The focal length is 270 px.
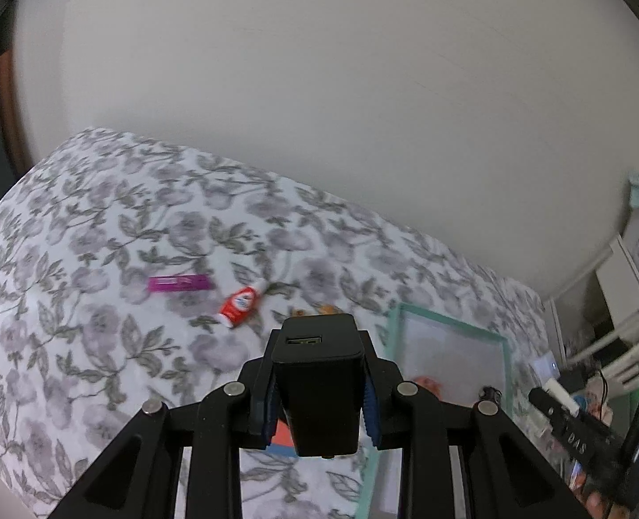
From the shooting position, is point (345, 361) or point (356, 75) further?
point (356, 75)

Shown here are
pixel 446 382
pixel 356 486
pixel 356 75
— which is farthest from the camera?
pixel 356 75

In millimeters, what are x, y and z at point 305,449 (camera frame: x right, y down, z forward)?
(-6, 78, 92)

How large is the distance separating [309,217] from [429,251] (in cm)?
23.4

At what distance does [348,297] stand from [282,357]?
29.8 centimetres

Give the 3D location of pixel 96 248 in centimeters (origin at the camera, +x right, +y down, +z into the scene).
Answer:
(-33.0, -1.9, 30.4)

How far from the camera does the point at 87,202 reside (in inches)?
13.48

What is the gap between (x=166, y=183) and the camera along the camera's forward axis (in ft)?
1.362

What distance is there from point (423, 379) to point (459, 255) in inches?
12.28

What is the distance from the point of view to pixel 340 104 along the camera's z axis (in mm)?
408

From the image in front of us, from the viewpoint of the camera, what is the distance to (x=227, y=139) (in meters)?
0.490

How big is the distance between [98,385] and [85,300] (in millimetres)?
116

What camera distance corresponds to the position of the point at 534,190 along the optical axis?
0.403m

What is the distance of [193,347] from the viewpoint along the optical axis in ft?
0.909

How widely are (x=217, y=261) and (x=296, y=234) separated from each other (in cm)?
13.1

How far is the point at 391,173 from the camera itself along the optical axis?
0.472 meters

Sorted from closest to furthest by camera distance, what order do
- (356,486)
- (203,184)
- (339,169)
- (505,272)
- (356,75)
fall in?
(356,486) → (356,75) → (203,184) → (339,169) → (505,272)

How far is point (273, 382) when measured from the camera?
84mm

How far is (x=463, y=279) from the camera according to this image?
473 mm

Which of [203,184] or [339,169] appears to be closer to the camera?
[203,184]

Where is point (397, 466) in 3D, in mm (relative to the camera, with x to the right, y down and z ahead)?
(94, 245, 246)

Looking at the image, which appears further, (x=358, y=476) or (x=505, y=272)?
(x=505, y=272)

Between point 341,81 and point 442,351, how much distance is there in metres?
0.454
